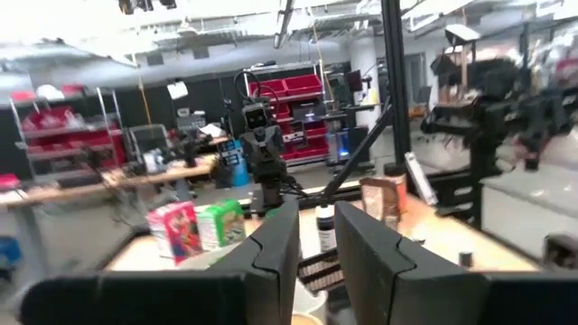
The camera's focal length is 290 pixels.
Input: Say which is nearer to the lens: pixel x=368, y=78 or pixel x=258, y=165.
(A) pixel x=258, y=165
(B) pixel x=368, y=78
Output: A
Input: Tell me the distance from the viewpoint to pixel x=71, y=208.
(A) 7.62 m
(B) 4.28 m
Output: B
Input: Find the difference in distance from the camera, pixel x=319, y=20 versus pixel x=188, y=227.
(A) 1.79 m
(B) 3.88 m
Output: B
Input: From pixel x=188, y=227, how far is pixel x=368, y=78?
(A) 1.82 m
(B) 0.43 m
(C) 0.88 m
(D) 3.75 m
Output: D
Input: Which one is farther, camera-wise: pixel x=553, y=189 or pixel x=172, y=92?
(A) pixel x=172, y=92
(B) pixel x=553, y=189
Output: A
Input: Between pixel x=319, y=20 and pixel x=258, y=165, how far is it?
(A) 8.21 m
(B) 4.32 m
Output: B
